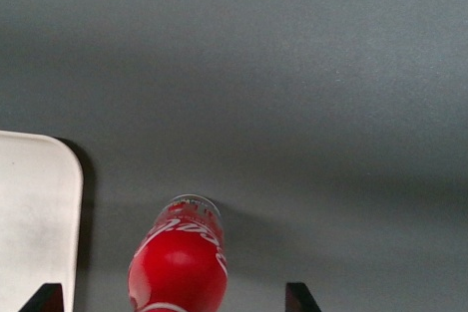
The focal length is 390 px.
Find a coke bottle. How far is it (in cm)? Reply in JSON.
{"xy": [177, 273], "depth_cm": 16.8}
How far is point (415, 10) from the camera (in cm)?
28.7
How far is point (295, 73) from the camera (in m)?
0.293
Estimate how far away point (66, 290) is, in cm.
31.1
